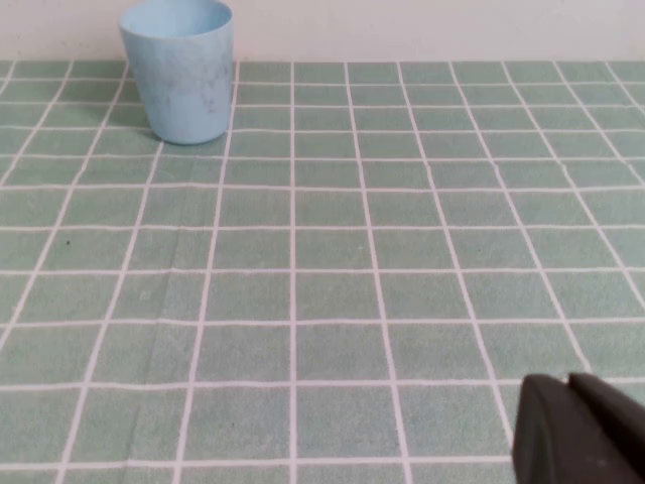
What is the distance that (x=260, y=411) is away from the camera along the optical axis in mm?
282

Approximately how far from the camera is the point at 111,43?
548 mm

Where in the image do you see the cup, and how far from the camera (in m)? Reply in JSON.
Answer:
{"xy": [179, 69], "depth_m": 0.409}

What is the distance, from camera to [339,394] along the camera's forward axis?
0.292 metres

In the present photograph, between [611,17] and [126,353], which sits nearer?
[126,353]

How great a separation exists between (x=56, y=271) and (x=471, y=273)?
0.238m

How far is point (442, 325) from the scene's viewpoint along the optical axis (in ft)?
1.082

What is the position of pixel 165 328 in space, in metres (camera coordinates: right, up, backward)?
(-0.077, -0.041, -0.317)

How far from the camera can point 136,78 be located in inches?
16.84

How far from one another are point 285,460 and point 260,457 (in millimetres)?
11

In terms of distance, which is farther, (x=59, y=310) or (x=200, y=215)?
(x=200, y=215)

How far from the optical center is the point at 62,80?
521mm

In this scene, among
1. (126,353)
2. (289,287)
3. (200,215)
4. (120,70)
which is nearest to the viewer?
(126,353)

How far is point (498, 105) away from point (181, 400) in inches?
14.76

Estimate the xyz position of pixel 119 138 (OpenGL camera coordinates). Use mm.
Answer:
(-145, 82, -456)

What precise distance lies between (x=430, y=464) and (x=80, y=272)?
0.214 meters

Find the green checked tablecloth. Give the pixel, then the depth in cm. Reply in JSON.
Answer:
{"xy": [333, 282], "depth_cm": 35.0}

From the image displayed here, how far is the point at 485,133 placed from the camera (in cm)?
48.5

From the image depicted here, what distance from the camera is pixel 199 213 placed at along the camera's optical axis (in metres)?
0.391
